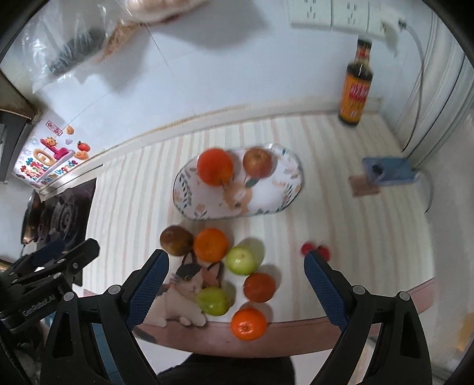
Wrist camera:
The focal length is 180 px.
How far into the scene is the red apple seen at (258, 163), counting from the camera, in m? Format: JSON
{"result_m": 0.332}

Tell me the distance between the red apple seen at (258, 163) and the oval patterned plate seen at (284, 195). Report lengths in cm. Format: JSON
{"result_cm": 8.3}

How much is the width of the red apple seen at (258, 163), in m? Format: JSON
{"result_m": 0.058}

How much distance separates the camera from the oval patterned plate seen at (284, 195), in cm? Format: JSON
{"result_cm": 35.1}

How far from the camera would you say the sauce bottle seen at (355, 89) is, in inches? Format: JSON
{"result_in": 11.1}

